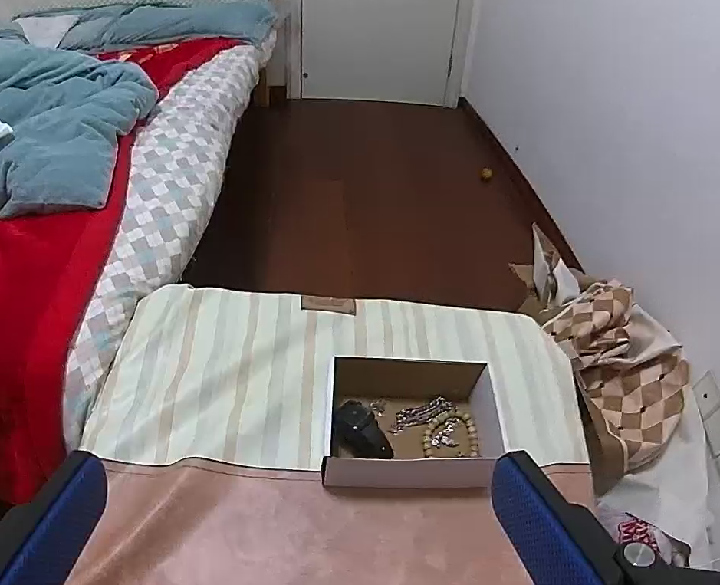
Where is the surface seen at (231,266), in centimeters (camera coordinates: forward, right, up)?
(133.5, -37.1, 7.8)

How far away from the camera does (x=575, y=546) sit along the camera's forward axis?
0.075 m

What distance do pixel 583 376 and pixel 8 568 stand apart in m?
1.069

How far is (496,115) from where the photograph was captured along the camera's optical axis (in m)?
2.006

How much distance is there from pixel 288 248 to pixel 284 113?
1.088 metres

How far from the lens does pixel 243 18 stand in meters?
1.604

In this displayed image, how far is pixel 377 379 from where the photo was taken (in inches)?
20.19

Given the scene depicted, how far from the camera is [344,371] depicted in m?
0.503

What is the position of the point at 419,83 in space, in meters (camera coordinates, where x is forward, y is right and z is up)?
(2.349, 0.342, 1.122)

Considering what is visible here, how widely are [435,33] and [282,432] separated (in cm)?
227.3

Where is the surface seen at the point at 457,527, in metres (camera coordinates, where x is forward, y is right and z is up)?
(0.430, 0.105, -0.236)

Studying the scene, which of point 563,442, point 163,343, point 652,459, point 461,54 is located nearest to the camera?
point 563,442

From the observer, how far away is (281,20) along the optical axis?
1905 mm

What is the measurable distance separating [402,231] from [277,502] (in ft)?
3.987

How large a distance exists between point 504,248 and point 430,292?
15.04 inches

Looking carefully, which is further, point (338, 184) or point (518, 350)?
point (338, 184)

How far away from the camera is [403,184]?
1774mm

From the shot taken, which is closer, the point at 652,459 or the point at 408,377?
the point at 408,377

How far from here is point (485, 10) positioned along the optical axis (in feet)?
6.352

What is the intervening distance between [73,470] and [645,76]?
1.361 metres

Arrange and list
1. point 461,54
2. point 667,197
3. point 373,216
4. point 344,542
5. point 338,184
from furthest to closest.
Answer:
point 461,54 → point 338,184 → point 373,216 → point 667,197 → point 344,542

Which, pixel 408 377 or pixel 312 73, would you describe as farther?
pixel 312 73

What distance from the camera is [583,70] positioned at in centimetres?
127.1
